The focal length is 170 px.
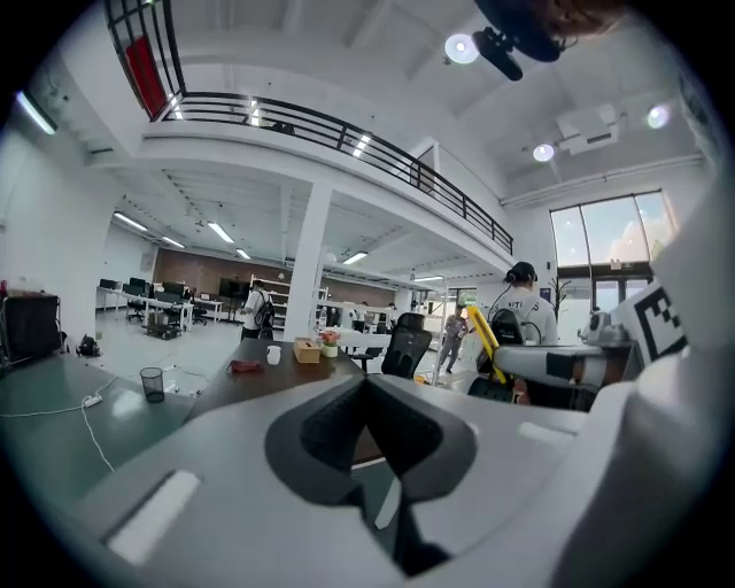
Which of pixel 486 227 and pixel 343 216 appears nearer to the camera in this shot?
pixel 343 216

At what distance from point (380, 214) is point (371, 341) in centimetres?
159.9

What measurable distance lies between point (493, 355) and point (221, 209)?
3.999m

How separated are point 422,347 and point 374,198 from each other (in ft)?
5.441

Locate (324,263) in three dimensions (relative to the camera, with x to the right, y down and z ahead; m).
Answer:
(-0.409, -0.288, 1.681)

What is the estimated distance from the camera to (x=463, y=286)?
215.37 inches

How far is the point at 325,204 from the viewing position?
5.250 ft

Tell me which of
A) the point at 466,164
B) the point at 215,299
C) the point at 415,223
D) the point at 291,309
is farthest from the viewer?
the point at 215,299

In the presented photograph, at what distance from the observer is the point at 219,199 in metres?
2.146

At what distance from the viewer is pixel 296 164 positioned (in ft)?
4.754

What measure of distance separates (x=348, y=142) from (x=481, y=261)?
306.0 cm

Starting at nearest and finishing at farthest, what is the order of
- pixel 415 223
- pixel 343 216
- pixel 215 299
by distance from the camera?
pixel 415 223, pixel 343 216, pixel 215 299

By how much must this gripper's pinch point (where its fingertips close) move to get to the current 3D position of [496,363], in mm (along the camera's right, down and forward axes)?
(116, 14, 24)

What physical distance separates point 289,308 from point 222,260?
5.435m

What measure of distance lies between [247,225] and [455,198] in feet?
14.152

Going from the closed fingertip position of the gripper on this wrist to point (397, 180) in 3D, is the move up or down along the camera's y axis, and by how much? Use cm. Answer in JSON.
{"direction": "up", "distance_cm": 141.8}

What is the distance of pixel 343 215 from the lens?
260.6cm

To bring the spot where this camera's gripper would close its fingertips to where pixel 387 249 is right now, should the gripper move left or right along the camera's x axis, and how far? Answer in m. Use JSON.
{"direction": "right", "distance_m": 0.506}

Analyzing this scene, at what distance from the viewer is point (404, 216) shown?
202.1 centimetres

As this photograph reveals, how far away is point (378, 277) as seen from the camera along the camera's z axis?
2.109m

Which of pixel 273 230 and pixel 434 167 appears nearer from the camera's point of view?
pixel 434 167

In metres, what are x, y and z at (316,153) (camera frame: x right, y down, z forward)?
(-0.498, -1.411, 1.441)

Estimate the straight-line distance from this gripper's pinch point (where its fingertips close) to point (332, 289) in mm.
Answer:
5397

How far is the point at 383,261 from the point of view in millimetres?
4929

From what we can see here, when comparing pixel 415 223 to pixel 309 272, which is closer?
pixel 309 272

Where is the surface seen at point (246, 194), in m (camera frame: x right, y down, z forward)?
(-1.779, -1.463, 2.084)

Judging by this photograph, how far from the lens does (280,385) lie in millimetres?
666
